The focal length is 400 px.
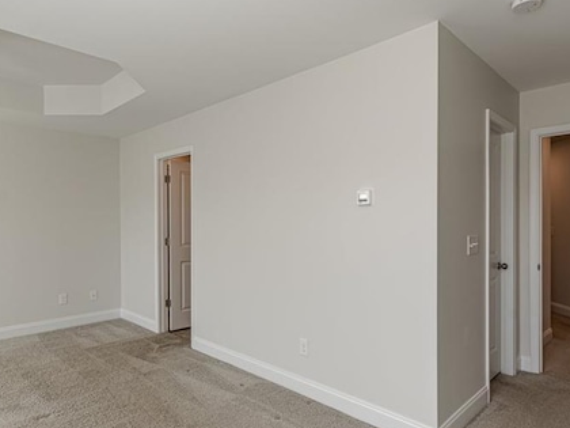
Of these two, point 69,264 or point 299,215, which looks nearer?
point 299,215

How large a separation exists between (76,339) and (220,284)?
1.91 m

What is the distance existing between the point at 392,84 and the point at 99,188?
4.02 m

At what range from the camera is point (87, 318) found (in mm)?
4884

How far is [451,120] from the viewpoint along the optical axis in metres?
2.43

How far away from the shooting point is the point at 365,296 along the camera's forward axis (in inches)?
102

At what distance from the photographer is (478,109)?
9.11 ft

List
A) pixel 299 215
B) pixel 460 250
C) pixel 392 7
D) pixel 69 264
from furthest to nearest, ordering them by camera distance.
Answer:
pixel 69 264 > pixel 299 215 > pixel 460 250 > pixel 392 7

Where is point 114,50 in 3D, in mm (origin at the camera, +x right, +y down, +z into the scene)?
(-1112, -1060, 2604)

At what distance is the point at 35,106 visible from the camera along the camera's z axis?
400 cm

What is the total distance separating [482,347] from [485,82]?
1.86 m

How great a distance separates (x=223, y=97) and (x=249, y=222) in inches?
44.8

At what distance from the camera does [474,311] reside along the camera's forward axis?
274 cm

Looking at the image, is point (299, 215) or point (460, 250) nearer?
point (460, 250)

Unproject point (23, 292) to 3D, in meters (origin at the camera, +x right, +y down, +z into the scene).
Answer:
(-2.98, 0.90, 4.43)

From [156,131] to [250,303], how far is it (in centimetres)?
241

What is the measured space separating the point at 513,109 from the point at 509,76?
365mm

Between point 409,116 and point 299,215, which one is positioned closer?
point 409,116

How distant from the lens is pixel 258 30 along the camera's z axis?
2.36m

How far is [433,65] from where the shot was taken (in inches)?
90.3

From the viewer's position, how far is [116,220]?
522cm

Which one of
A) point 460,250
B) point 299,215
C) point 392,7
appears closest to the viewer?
point 392,7

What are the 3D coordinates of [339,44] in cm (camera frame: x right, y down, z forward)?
(34, -106, 255)
